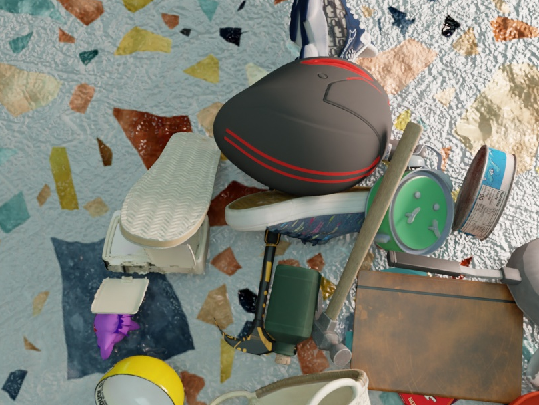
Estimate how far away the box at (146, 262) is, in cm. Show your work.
Edge pixels: (101, 258), (206, 258)
Actual span across the view ≈ 14.4 cm
Span in pixels = 206 - 101 = 105 px
Focal length ≈ 610 px
Depth = focal length · actual span / span in pixels = 610 · 14.4 / 105 = 83.7 cm
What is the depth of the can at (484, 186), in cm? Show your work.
Edge pixels: (499, 150), (469, 235)
Actual span across the view ≈ 12.7 cm
Span in pixels = √((499 - 469)² + (235 - 150)²) = 90 px
Depth = focal length · actual span / span in pixels = 610 · 12.7 / 90 = 86.1 cm
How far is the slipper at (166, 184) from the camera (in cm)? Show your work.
Edge pixels: (199, 133), (143, 245)
Actual span across the view ≈ 17.2 cm
Span in pixels = √((199 - 143)² + (245 - 133)²) = 125 px
Depth = focal length · actual span / span in pixels = 610 · 17.2 / 125 = 83.9 cm
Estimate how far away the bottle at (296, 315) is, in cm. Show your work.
Edge pixels: (300, 266), (283, 355)
Actual span across the view ≈ 12.3 cm
Span in pixels = √((300 - 283)² + (355 - 266)²) = 91 px
Depth = focal length · actual span / span in pixels = 610 · 12.3 / 91 = 82.5 cm
